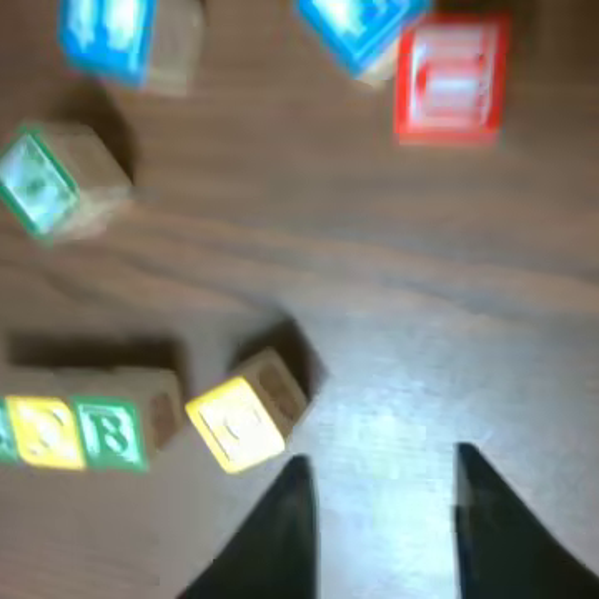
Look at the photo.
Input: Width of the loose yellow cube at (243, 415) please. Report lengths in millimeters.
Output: 41 millimeters or so.
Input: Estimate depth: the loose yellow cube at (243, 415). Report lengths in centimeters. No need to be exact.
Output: Somewhere near 20 centimeters.
